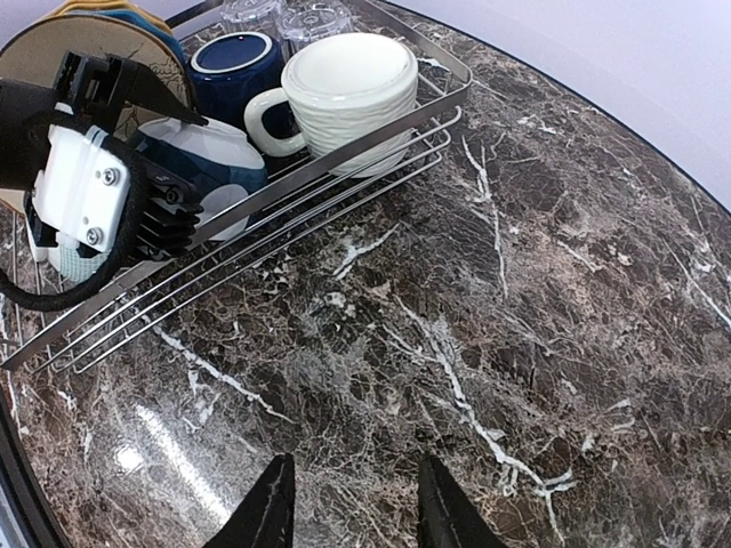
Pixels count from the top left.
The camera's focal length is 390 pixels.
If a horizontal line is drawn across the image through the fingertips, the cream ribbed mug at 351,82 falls above it.
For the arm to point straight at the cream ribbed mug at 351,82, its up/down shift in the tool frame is 9.9 cm up.
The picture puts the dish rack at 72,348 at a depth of 30.1 cm.
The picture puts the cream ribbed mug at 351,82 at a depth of 24.5 cm.
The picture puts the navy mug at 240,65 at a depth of 26.5 cm.
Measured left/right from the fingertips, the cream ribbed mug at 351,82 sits 0.4 cm left.
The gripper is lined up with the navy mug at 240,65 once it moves 9.0 cm left and 11.9 cm up.
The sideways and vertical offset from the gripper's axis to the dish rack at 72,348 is 26.9 cm left and 10.6 cm down.
